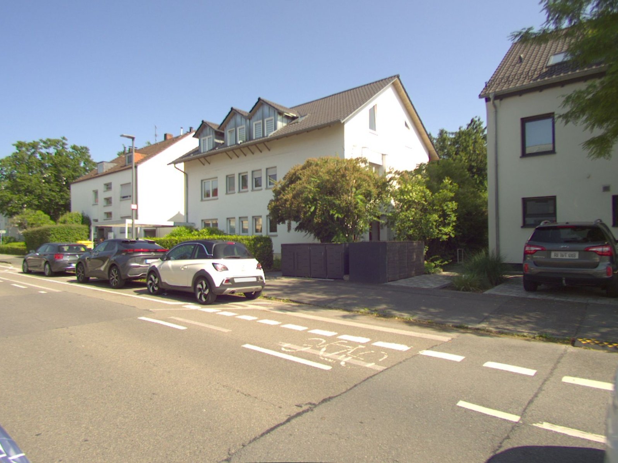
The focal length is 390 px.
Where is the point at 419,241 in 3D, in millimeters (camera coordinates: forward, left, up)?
(13426, -3782, -335)

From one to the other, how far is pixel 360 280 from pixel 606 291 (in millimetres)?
5338

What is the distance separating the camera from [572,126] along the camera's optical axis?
1333cm

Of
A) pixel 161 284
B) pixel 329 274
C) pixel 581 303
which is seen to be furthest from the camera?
pixel 329 274

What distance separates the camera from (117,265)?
1145cm

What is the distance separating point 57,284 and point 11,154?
51.8m

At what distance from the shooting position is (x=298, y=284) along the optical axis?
10317 millimetres

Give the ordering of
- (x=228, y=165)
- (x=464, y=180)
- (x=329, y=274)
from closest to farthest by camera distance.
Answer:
(x=329, y=274), (x=464, y=180), (x=228, y=165)

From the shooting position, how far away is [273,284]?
10.5 metres

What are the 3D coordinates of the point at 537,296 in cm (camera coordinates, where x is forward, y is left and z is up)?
(808, -465, -129)

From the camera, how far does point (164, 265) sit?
987 centimetres

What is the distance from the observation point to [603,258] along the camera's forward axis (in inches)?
334

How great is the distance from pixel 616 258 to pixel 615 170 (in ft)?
19.4

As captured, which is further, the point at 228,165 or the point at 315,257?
the point at 228,165

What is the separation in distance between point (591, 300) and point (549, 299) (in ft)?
2.24

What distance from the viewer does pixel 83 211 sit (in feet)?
129

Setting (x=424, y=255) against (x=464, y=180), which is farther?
(x=464, y=180)

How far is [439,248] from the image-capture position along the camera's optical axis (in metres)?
15.5

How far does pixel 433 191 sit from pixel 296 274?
611 cm

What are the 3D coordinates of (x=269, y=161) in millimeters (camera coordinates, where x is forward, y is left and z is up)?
(22531, 2324, 3972)

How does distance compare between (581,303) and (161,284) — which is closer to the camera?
(581,303)

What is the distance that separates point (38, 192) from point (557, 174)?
5582 cm

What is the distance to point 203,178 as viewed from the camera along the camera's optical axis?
26.9 m
